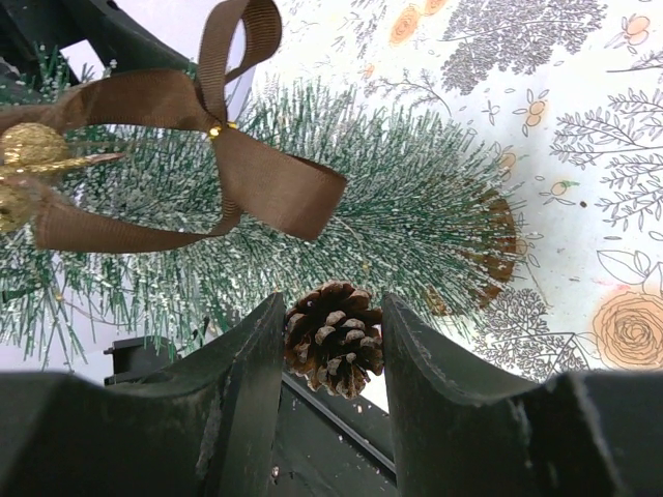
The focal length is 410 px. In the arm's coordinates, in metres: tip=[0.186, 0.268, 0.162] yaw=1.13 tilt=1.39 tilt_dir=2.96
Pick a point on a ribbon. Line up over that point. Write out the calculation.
Ribbon: at (291, 192)
Where the gripper would land: (330, 305)
Offset right in the image ≈ 0.029 m (as if seen from straight overhead; perspective puts the point's pixel left of the landing spot)
Offset up in the image ≈ 0.023 m
Image right, in the arm's axes = (cos(yaw), sin(yaw)) = (cos(1.13), sin(1.13)) = (0.427, 0.904)
Image up, in the arm's axes = (-sin(yaw), cos(yaw)) = (-0.904, 0.427)
Move = offset right * image right + offset up * image up = 0.029 * (0.427, 0.904) + 0.023 * (-0.904, 0.427) = (-0.008, 0.036) m
Goal = tip + move = (0.186, 0.268) + (-0.008, 0.036) = (0.178, 0.304) m
Length of the move = sqrt((-0.008)^2 + 0.036^2) = 0.037 m
Lined up to begin with (within 0.02 m)? 0.037 >= 0.02, so no
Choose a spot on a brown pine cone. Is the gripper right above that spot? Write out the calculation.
Brown pine cone: at (333, 333)
Where the gripper would land: (330, 305)
Offset right in the image ≈ 0.005 m
Offset up in the image ≈ -0.011 m
Image right, in the arm's axes = (cos(yaw), sin(yaw)) = (cos(1.13), sin(1.13)) = (0.427, 0.904)
Image up, in the arm's axes = (-sin(yaw), cos(yaw)) = (-0.904, 0.427)
Move = offset right * image right + offset up * image up = 0.005 * (0.427, 0.904) + (-0.011) * (-0.904, 0.427) = (0.012, 0.000) m
Goal = tip + move = (0.186, 0.268) + (0.012, 0.000) = (0.198, 0.268) m
Length of the move = sqrt(0.012^2 + 0.000^2) = 0.012 m
Lined up (within 0.02 m)? 0.012 < 0.02, so yes
